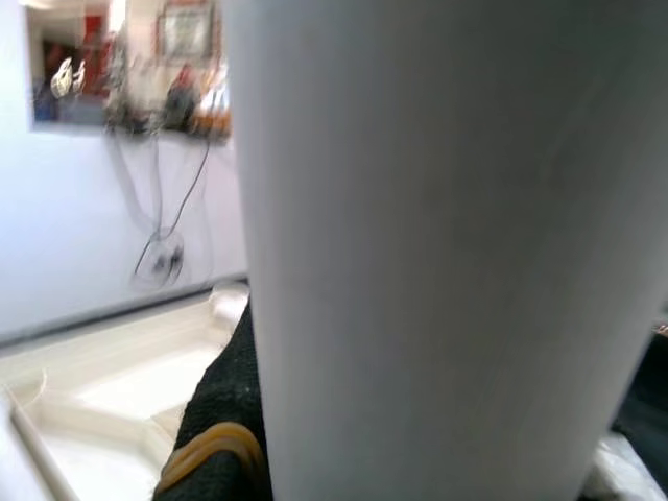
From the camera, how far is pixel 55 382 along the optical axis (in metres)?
0.38

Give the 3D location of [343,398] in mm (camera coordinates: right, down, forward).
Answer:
(2, 22, 61)

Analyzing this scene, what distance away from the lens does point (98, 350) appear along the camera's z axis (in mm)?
429

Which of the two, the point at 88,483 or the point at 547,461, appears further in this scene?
the point at 88,483

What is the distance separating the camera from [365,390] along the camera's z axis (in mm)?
59

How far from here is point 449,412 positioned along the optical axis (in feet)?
0.19

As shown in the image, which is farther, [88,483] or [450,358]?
[88,483]

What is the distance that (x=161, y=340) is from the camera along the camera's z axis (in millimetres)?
468

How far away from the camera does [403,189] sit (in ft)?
0.16

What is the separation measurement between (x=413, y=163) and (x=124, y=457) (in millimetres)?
364

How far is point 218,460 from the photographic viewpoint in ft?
0.21

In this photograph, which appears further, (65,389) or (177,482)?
(65,389)

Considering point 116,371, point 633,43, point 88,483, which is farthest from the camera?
point 116,371

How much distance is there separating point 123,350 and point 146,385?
2.14 inches

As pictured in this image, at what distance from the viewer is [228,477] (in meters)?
0.06

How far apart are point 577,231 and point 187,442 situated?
0.06 metres

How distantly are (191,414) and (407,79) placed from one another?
0.06 metres

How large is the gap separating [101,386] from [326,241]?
42.9 centimetres

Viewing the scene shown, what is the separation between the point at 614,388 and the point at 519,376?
18 millimetres

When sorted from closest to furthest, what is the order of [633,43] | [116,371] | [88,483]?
[633,43] → [88,483] → [116,371]

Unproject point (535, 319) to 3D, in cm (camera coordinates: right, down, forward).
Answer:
(2.5, 0.9, 5.2)

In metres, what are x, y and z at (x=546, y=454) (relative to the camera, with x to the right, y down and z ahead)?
(0.031, 0.030, 0.061)

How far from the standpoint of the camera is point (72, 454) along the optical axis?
12.32 inches
